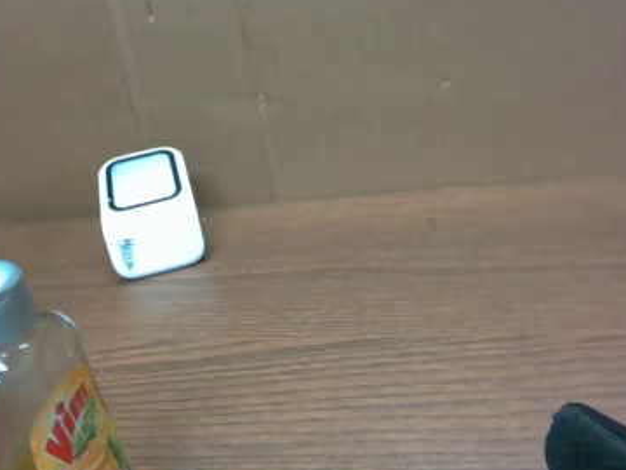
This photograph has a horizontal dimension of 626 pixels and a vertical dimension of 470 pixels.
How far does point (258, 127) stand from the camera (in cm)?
61.8

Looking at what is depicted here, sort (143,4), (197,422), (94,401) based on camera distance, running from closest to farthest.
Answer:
(94,401) → (197,422) → (143,4)

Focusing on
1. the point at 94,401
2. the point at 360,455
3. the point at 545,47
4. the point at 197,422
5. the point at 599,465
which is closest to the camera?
the point at 599,465

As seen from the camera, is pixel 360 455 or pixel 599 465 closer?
pixel 599 465

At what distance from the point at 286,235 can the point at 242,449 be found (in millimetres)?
271

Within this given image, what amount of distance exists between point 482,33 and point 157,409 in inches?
17.25

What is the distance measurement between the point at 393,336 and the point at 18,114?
21.01 inches

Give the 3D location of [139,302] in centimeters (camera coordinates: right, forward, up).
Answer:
(-15.5, 49.6, -6.0)

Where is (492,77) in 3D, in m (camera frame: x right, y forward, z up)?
(0.175, 0.557, 0.154)

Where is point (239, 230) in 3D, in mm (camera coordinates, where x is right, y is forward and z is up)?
(-79, 596, 5)

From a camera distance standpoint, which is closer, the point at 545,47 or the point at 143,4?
the point at 545,47

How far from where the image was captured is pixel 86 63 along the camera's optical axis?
615mm

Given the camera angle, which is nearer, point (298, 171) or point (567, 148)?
point (567, 148)

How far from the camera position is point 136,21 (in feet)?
1.917

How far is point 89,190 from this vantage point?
693mm

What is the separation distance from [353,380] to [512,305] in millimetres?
134

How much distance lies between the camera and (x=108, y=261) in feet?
1.894

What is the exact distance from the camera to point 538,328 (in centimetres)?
39.3

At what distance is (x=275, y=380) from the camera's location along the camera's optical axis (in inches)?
15.01

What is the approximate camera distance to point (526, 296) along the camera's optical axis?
0.427 meters

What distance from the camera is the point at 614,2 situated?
0.511m

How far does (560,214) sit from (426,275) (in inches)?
6.04

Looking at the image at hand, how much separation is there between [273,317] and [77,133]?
378 millimetres
